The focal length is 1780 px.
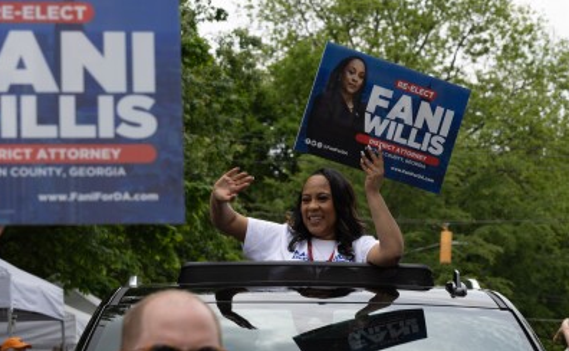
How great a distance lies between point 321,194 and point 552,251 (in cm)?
5028

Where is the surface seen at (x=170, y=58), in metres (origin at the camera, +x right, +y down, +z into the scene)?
(-0.35, -0.36, 5.45)

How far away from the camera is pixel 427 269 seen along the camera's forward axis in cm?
749

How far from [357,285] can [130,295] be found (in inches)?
35.2

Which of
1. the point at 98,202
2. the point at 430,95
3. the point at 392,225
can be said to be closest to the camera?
the point at 98,202

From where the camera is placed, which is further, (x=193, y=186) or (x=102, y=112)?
(x=193, y=186)

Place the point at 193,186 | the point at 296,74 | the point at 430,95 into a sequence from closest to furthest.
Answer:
the point at 430,95
the point at 193,186
the point at 296,74

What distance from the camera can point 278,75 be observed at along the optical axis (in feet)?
182

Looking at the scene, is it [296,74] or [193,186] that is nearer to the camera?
[193,186]

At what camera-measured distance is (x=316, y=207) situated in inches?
331

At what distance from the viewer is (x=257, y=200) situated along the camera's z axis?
178 ft

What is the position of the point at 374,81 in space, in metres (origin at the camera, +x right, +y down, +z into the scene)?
(0.50, -0.52, 9.92)

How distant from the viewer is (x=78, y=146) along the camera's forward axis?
5280mm

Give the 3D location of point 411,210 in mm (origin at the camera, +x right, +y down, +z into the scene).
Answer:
(3876, 1073, 54271)

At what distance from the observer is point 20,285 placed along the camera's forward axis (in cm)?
1931

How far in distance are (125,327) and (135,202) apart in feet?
3.73

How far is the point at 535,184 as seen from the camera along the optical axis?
2243 inches

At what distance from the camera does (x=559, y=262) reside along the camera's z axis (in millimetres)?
57593

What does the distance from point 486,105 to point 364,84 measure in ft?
152

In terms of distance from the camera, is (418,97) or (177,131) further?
(418,97)

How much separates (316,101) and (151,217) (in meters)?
4.61

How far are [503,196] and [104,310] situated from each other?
4930cm

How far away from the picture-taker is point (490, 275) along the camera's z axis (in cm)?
5688
